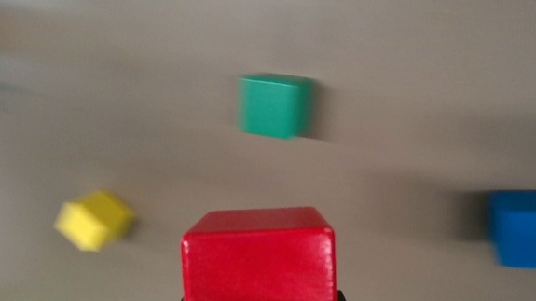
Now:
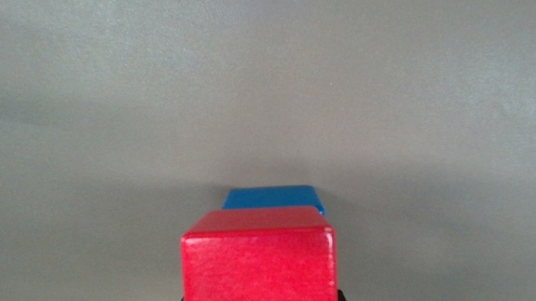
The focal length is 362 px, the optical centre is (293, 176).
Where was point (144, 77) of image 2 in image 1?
[450, 118]
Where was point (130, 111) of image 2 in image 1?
[438, 139]
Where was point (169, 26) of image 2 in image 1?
[471, 85]
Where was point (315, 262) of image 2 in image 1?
moved
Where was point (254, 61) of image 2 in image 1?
[532, 104]
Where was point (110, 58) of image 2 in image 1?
[429, 107]
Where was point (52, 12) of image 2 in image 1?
[396, 82]
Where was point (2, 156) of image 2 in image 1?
[358, 166]
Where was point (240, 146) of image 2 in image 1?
[515, 161]
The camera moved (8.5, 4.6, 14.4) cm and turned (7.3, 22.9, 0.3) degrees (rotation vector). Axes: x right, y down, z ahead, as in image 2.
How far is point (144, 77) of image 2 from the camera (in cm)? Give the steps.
In image 1: (450, 118)
Lens distortion: small
With the camera's turn undone = (450, 118) rotated by (-7.3, -22.9, -0.3) degrees = (295, 168)
Shift in x = 295 − 144 = 151 px
Pixels from centre = 295 − 293 = 2 px
Depth = (focal length × move right − pixels from centre × move ahead) / shift = (362 × 8.5 − 2 × 14.4) / 151 = (3077 − 28.8) / 151 = 3048.2 / 151 = 20.2 cm
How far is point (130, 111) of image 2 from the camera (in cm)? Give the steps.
In image 1: (438, 139)
Lens distortion: small
With the camera's turn undone = (438, 139) rotated by (-7.3, -22.9, -0.3) degrees = (286, 186)
Shift in x = 286 − 130 = 156 px
Pixels from centre = 286 − 293 = -7 px
Depth = (focal length × move right − pixels from centre × move ahead) / shift = (362 × 8.5 − (-7) × 14.4) / 156 = (3077 − (-100.8)) / 156 = 3177.8 / 156 = 20.4 cm
